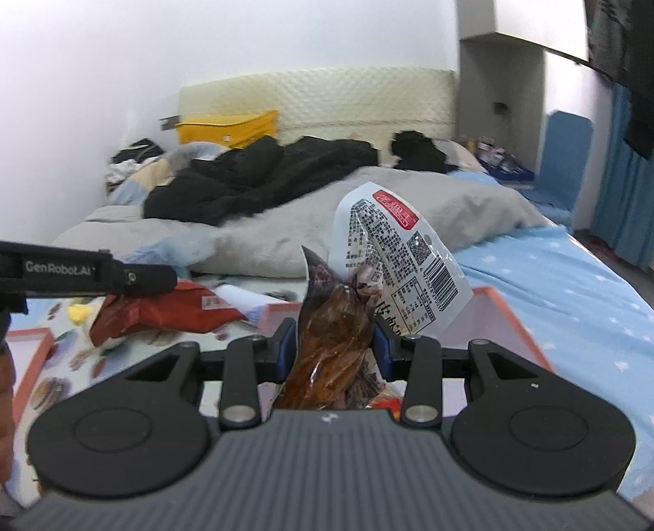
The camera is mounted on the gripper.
Which is closer to the camera if you compare the bed at pixel <578, 292> and the spot at pixel <203, 4>? Answer in a sentence.
It's the bed at pixel <578, 292>.
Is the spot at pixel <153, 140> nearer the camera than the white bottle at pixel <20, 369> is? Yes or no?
I don't see a white bottle.
Does this frame include the brown snack pouch? Yes or no?
Yes.
